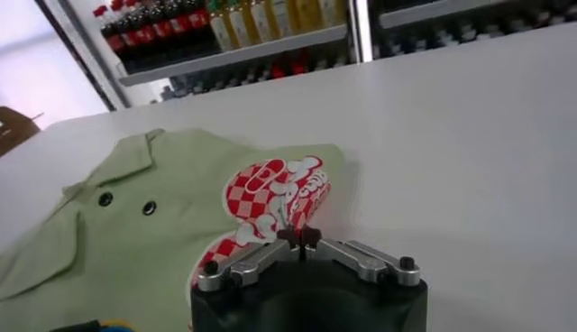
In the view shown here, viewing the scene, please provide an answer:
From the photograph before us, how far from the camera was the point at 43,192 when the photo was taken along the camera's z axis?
1.350ft

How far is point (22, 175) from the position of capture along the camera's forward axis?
0.476m

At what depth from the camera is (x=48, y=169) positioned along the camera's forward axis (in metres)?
0.465

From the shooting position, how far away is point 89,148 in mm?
481
